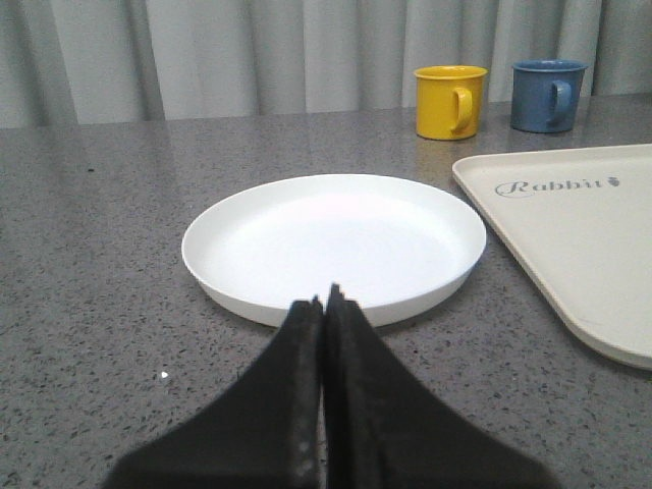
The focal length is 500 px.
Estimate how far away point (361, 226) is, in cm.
36.1
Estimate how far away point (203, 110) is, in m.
0.71
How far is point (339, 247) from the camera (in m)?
0.34
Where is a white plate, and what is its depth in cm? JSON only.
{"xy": [335, 246], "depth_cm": 33.7}
